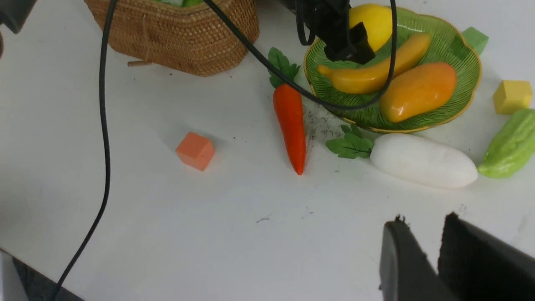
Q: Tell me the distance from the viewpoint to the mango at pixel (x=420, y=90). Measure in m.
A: 0.508 metres
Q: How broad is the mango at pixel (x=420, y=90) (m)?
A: 0.061 metres
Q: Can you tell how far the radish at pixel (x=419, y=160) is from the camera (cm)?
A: 46.7 centimetres
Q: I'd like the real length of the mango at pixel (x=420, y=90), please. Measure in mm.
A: 111 millimetres
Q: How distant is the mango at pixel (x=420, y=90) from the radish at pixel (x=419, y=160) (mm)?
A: 103 millimetres
